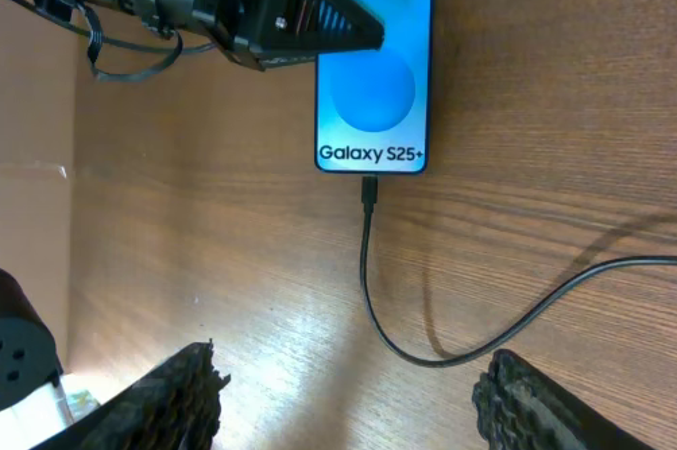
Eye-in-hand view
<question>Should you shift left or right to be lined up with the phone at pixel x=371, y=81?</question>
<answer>right</answer>
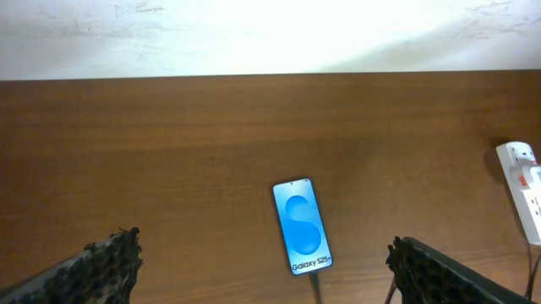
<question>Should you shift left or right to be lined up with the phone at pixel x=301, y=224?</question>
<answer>right</answer>
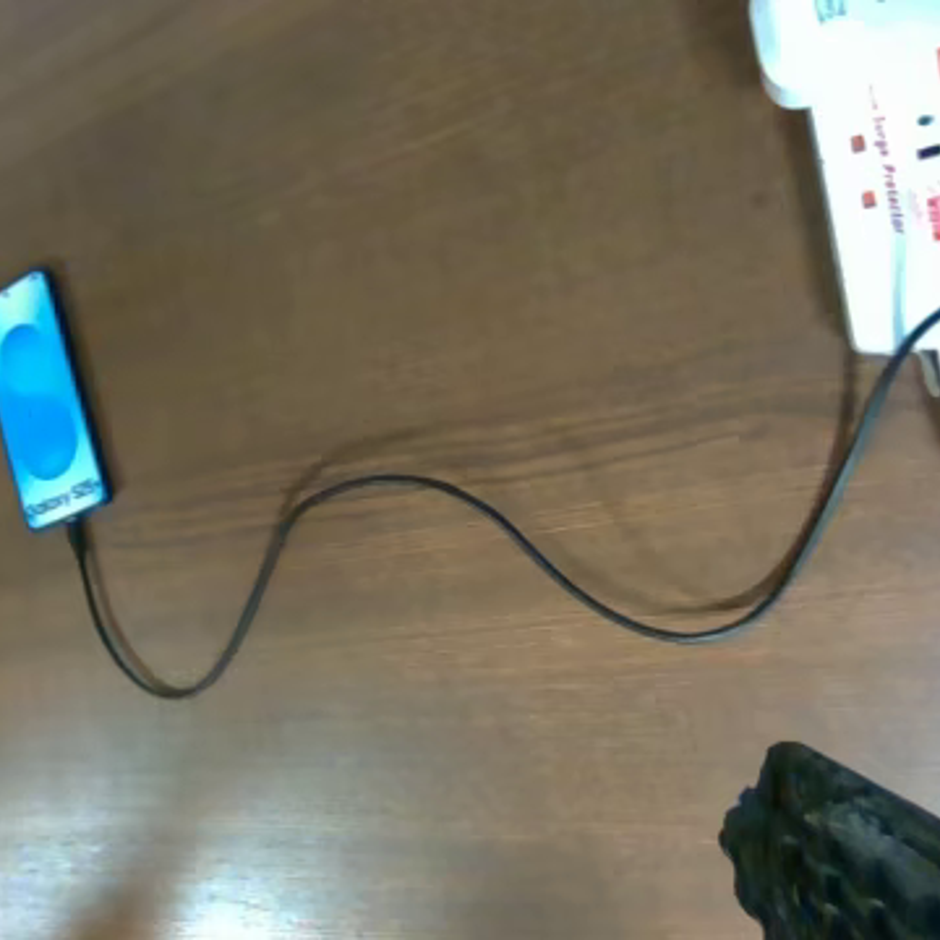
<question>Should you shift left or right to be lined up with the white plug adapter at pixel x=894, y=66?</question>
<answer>right</answer>
